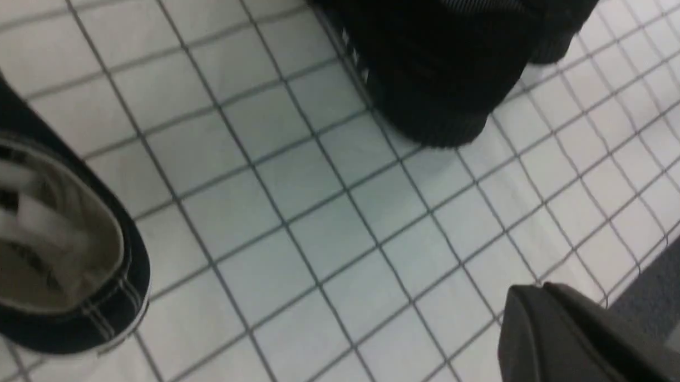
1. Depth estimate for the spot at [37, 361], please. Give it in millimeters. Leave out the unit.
226
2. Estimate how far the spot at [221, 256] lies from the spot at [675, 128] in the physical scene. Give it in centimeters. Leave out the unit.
42.6
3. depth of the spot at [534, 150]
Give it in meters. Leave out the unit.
0.384
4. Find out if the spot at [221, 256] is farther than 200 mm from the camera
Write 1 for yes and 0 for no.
1
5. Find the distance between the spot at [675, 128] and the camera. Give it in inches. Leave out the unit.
18.1
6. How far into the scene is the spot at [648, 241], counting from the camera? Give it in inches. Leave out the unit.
15.8
